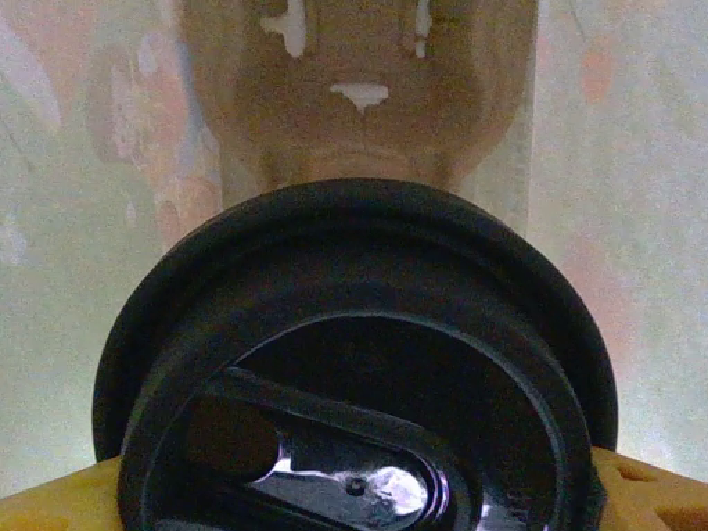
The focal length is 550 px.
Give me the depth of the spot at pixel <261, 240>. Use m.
0.085 meters
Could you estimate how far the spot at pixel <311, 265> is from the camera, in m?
0.076 meters
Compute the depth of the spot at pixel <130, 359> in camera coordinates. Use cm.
9.0 centimeters
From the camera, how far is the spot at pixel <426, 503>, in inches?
3.2 inches
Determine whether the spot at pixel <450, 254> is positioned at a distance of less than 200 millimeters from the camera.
yes
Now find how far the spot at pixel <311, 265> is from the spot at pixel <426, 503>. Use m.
0.040 meters
